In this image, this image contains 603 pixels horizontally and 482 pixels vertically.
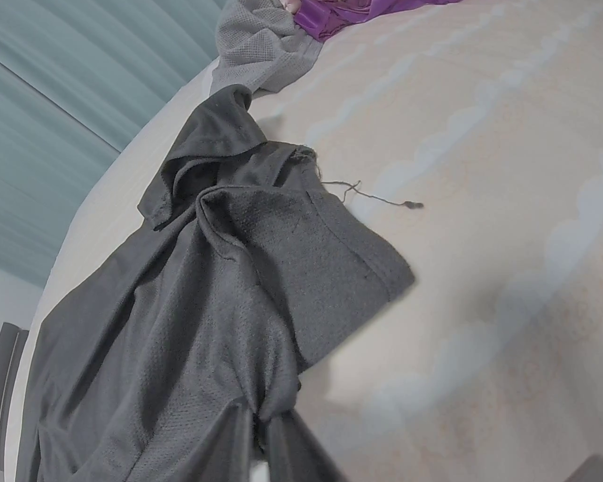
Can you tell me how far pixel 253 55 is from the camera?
0.247 metres

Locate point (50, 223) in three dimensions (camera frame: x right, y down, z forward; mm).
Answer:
(-1781, -199, 1193)

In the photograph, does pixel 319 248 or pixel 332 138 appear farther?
pixel 332 138

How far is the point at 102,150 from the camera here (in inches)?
44.45

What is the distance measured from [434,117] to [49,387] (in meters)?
0.440

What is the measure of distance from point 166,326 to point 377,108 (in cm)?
18.3

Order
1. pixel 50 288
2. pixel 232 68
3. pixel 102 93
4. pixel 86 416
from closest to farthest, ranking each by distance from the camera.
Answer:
pixel 86 416 < pixel 232 68 < pixel 50 288 < pixel 102 93

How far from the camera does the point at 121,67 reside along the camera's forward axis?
92.3 cm

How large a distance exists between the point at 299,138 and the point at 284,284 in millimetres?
116

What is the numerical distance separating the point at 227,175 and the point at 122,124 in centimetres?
147.6

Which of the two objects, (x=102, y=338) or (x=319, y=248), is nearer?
(x=319, y=248)

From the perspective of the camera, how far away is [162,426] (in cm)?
8.7

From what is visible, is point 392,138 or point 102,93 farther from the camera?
point 102,93

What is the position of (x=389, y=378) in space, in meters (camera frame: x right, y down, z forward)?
(0.032, 0.046, 0.075)

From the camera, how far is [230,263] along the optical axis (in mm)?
115

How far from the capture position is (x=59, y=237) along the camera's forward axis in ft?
4.204

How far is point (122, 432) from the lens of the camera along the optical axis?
0.084 m

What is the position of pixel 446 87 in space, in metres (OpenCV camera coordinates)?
(0.096, -0.100, 0.137)

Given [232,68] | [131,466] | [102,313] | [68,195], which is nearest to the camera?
[131,466]

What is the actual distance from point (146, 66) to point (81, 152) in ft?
2.134

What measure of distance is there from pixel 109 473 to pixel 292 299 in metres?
0.157

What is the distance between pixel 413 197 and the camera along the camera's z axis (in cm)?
11.0

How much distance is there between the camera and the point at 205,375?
96 millimetres
